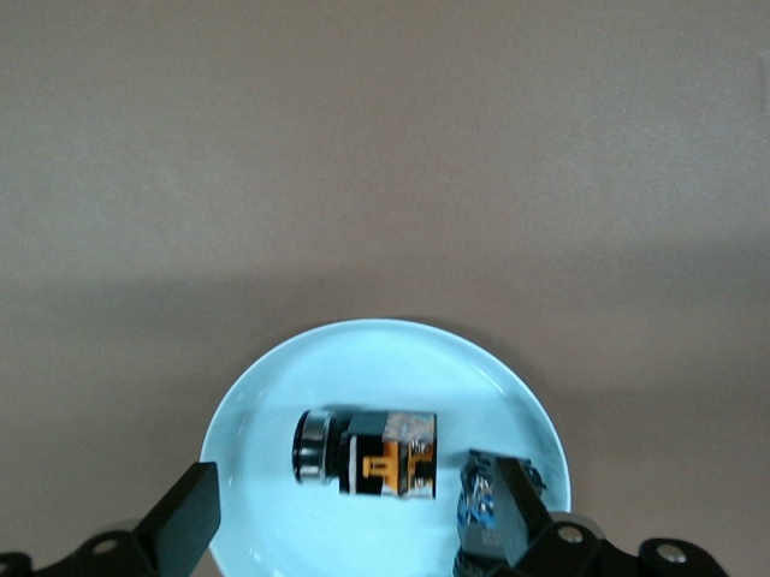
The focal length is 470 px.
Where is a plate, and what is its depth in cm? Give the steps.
Position in the image: (284, 528)
Endpoints: (203, 448), (561, 448)
Apparent span = 561 - 203 = 358 px
Actual span ~ 17.6 cm
Distance = focal length * actual span / apparent span = 470 * 17.6 / 358 = 23.1 cm
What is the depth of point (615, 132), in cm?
21.7
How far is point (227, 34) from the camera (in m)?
0.224
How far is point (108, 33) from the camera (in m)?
0.228
